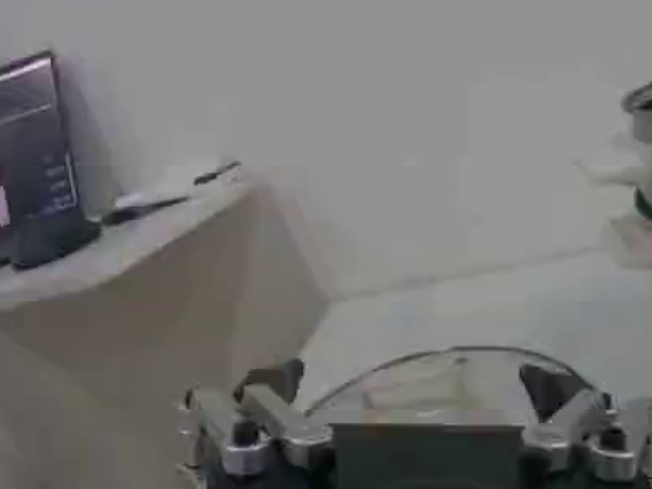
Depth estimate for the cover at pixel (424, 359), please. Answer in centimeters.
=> 60 cm.
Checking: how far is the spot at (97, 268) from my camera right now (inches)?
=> 21 in.
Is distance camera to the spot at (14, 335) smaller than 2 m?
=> Yes.
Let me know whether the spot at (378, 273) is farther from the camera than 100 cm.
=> No.
